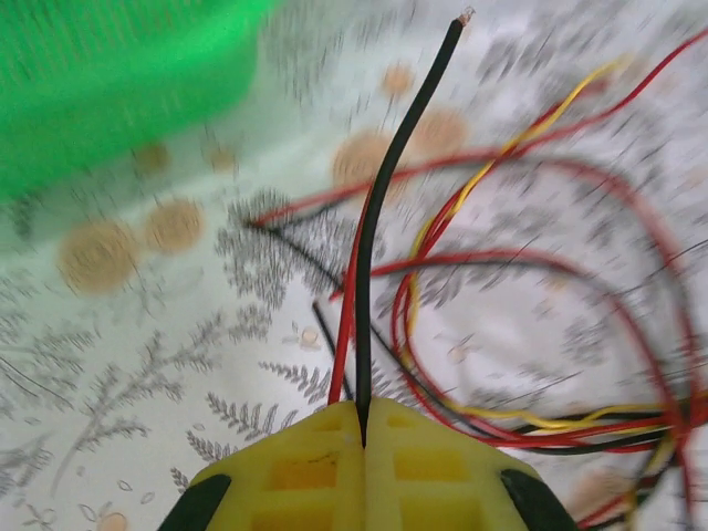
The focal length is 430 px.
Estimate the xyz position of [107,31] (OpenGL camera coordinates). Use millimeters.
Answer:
(-138, 129, -235)

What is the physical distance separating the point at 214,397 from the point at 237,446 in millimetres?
26

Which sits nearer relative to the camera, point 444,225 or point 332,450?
point 332,450

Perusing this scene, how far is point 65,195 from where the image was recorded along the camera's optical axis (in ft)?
0.73

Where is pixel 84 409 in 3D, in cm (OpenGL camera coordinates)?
(-13.2, -6.9, -20.6)

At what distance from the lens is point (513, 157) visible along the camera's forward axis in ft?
0.75

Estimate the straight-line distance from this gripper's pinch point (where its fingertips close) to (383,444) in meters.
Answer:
0.02

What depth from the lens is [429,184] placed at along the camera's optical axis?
227mm

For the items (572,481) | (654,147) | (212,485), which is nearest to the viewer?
(212,485)

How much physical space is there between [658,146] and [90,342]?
31.4 centimetres

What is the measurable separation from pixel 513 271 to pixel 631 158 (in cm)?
9.2

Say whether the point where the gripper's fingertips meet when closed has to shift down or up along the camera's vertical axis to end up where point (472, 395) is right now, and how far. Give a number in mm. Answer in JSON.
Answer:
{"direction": "down", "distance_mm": 29}

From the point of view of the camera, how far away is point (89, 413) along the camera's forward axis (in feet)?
0.68

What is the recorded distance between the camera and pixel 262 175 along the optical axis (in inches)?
8.92

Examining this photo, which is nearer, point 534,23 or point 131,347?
point 131,347

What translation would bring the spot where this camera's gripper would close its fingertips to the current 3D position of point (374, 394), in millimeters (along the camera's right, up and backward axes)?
(6, -28, -116)

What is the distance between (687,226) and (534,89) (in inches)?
4.28

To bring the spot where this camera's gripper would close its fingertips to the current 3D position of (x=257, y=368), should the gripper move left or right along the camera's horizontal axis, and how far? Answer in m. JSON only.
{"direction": "left", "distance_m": 0.051}

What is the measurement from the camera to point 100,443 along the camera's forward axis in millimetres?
204

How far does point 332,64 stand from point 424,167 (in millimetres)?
78

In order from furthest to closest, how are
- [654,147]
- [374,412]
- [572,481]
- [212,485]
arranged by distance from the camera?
1. [654,147]
2. [572,481]
3. [374,412]
4. [212,485]

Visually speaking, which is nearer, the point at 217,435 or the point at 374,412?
the point at 374,412

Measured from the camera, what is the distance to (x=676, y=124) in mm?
234

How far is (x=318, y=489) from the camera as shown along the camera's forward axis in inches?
2.43

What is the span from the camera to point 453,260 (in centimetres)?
22.0

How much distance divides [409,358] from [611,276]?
4.47 inches

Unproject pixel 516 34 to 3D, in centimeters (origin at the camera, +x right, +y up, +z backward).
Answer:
(9.0, 13.1, -24.2)
